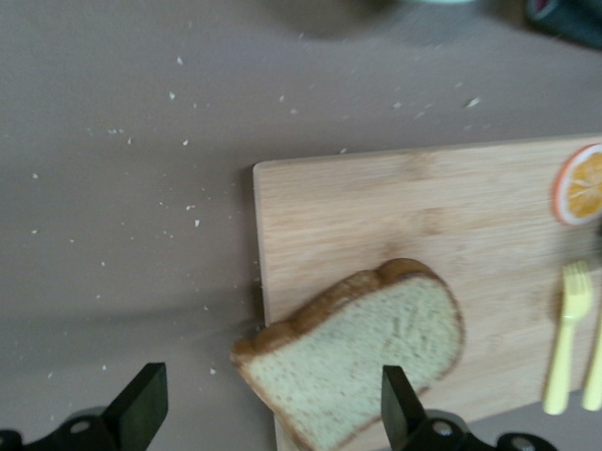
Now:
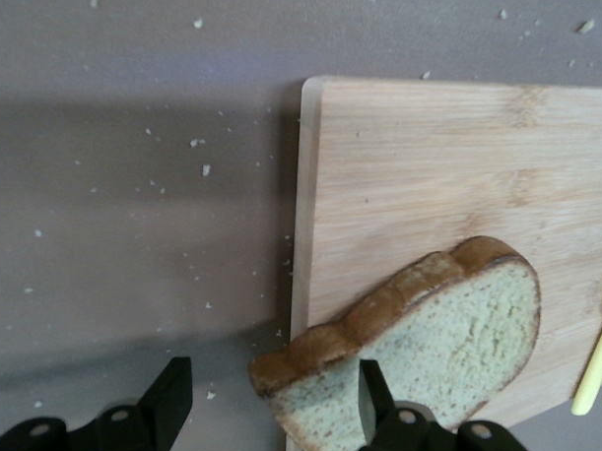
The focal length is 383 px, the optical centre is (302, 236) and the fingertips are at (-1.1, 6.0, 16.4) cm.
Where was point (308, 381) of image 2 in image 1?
[265, 357]
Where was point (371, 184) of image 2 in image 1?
[303, 227]
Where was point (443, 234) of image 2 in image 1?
[369, 258]
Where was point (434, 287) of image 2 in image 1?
[353, 295]
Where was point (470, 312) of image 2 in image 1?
[391, 314]
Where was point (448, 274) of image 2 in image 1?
[365, 286]
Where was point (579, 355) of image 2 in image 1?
[539, 358]
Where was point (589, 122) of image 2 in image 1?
[482, 170]
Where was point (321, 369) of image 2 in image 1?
[273, 349]
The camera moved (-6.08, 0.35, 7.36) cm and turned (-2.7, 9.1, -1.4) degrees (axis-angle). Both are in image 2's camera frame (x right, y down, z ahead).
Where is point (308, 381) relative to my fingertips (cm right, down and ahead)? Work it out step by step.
Same point in image 1: (265, 357)
Lens distortion: small
Corrected for the turn = (265, 357) rotated by (2.7, -9.1, 1.4) degrees = (200, 339)
Disparity in x = 200 - 308 = -108 px
Pixels from centre = 200 - 302 = -102 px
Depth = (focal length * move right - pixels from centre * move ahead) / disparity = (383 * (-6.08) - (-102) * 7.36) / (-108) = (-2328.64 - (-750.72)) / (-108) = -1577.92 / (-108) = 14.6 cm
Right of the camera = (x - centre x) * depth / focal length = (308 - 302) * 14.6 / 383 = 0.2 cm
Down from the camera = (y - centre y) * depth / focal length = (381 - 236) * 14.6 / 383 = 5.5 cm
Offset = (right, down, depth) - fingertips = (0.2, 5.5, 14.6) - (-1.1, 6.0, 16.4) = (1.3, -0.5, -1.8) cm
Between the fingers? yes
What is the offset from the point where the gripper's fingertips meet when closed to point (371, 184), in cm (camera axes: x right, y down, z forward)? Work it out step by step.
Same point in image 1: (303, 227)
Lens distortion: small
Corrected for the turn = (303, 227) rotated by (2.7, -9.1, 1.4) degrees = (242, 208)
Disparity in x = 242 - 371 = -129 px
Pixels from centre = 242 - 302 = -60 px
Depth = (focal length * move right - pixels from centre * move ahead) / disparity = (383 * (-6.08) - (-60) * 7.36) / (-129) = (-2328.64 - (-441.6)) / (-129) = -1887.04 / (-129) = 14.6 cm
Right of the camera = (x - centre x) * depth / focal length = (371 - 302) * 14.6 / 383 = 2.6 cm
Down from the camera = (y - centre y) * depth / focal length = (184 - 236) * 14.6 / 383 = -2.0 cm
Offset = (right, down, depth) - fingertips = (2.6, -2.0, 14.6) - (-1.1, 6.0, 16.4) = (3.7, -8.0, -1.8) cm
Between the fingers? no
